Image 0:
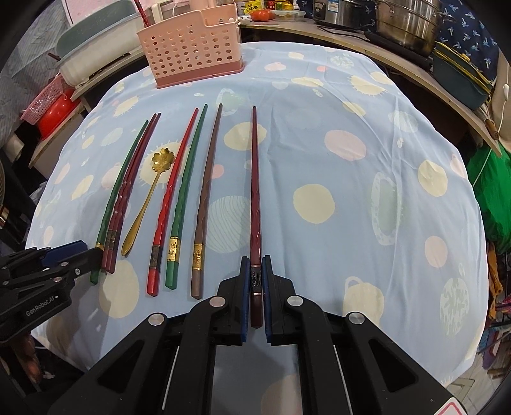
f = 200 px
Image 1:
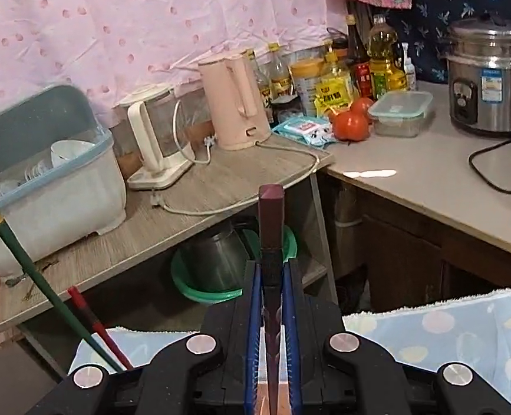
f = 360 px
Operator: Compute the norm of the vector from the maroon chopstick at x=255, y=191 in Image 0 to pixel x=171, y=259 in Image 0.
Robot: About 8.5cm.
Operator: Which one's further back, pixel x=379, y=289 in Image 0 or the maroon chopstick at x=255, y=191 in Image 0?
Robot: I think the maroon chopstick at x=255, y=191 in Image 0.
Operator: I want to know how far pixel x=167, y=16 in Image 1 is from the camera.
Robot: Depth: 86.4cm.
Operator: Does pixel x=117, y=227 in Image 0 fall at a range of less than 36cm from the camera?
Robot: Yep.
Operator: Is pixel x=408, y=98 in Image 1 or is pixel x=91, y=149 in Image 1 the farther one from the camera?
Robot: Pixel x=408, y=98 in Image 1 sits farther back.
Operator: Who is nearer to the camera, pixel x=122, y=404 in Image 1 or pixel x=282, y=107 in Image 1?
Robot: Pixel x=122, y=404 in Image 1 sits closer.
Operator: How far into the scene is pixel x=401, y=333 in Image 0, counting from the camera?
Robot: Depth: 9.5cm.
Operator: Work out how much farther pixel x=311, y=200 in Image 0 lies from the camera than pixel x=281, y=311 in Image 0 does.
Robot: Around 8.5cm, I think.
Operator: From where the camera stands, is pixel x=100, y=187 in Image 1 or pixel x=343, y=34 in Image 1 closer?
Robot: Pixel x=100, y=187 in Image 1, I think.
